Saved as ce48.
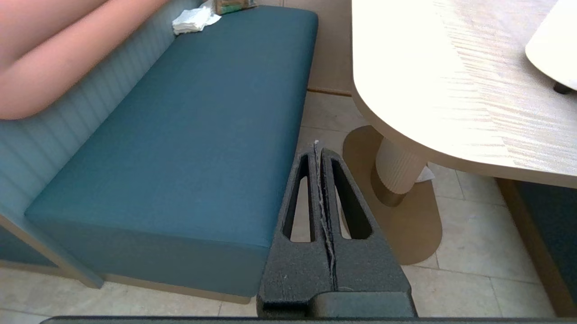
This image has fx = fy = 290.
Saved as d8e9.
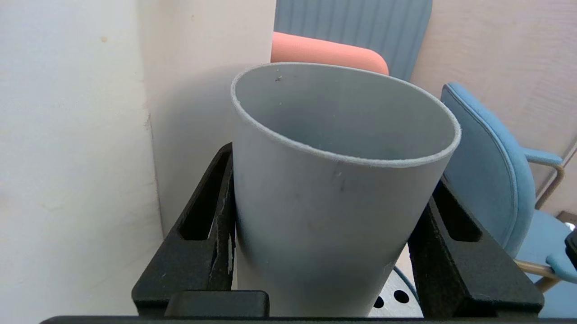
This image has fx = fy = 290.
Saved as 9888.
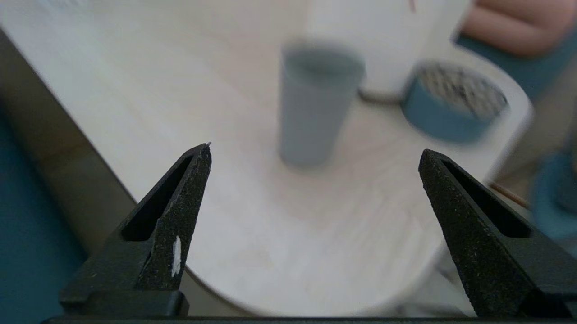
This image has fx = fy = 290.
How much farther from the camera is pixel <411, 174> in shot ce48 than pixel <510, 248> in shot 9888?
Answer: 0.931m.
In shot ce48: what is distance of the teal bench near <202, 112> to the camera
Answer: 0.769m.
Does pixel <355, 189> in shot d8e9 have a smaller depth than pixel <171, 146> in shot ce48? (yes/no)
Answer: Yes.
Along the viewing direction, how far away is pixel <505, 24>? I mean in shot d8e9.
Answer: 0.969m.
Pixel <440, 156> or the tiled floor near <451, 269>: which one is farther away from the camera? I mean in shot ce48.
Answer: The tiled floor near <451, 269>.
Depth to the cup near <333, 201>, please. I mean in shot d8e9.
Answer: 0.075m.
